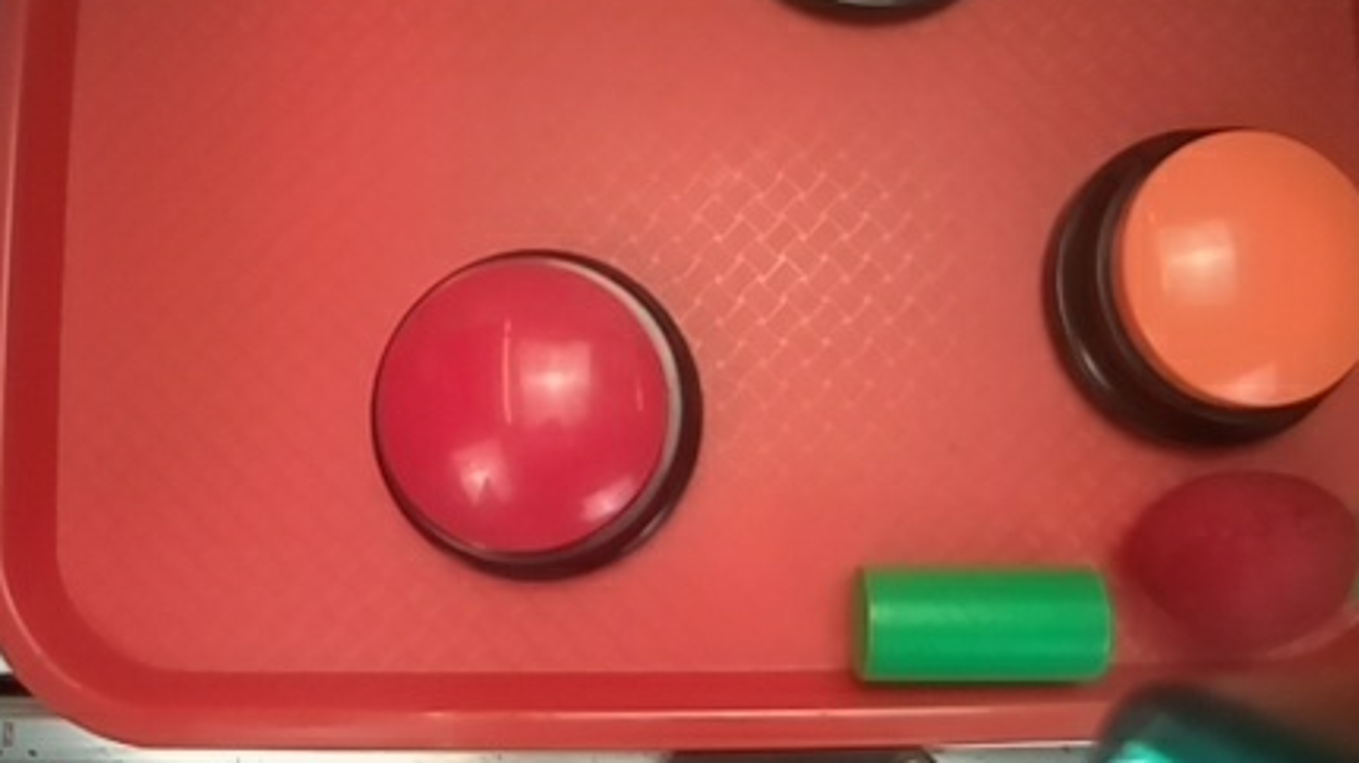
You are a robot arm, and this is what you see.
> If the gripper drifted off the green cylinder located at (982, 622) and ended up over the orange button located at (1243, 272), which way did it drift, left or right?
right
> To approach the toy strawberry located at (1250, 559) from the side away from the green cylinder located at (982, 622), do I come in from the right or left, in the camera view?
right
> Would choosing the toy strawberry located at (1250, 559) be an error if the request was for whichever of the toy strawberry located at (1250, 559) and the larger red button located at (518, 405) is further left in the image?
yes
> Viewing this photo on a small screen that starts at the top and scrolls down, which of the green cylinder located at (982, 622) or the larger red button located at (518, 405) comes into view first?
the larger red button
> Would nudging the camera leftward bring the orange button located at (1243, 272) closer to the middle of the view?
no
